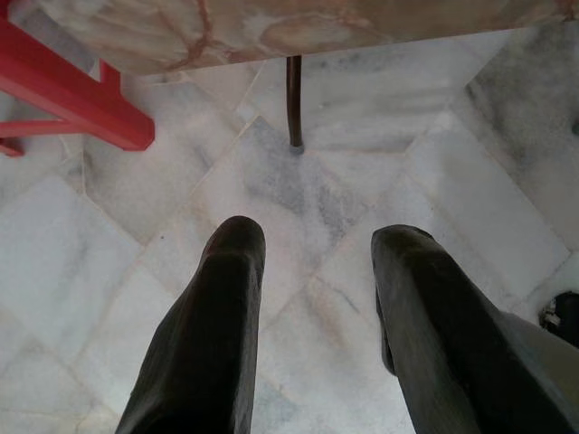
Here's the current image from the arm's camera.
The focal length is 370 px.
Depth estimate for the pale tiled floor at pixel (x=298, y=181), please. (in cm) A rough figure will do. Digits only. 66
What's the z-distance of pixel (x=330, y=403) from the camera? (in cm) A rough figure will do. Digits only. 63
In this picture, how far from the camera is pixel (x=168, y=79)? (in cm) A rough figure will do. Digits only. 70
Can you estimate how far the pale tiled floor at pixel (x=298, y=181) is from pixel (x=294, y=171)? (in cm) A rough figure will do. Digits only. 2
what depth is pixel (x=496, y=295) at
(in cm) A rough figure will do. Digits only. 60
